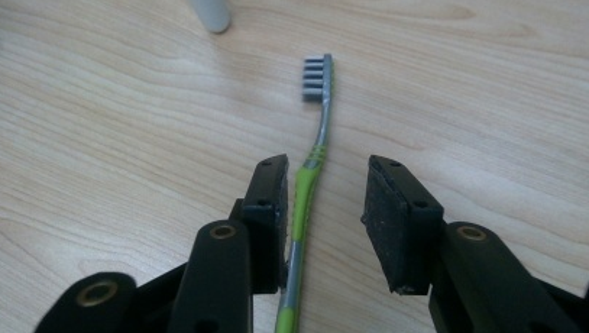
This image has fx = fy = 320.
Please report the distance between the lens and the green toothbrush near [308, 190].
~0.159 m
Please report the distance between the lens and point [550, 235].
~0.158 m
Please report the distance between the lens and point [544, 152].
~0.168 m
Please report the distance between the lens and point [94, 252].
~0.169 m
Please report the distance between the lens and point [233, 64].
~0.193 m
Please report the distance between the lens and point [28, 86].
~0.199 m
